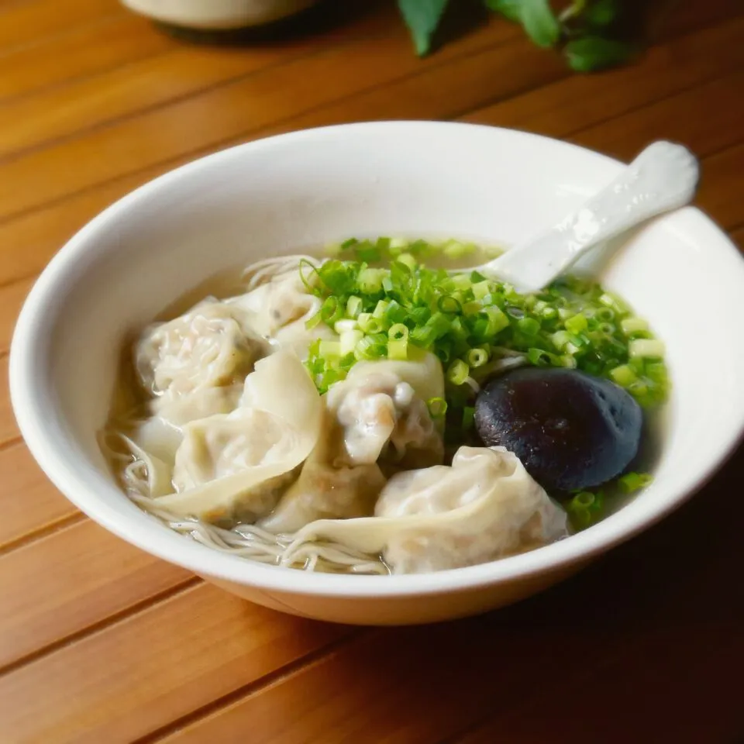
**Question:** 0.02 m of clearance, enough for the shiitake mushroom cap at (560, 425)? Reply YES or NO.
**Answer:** NO

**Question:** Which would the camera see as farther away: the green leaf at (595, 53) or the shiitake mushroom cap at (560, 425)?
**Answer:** green leaf

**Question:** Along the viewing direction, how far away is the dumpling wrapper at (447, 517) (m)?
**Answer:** 0.330

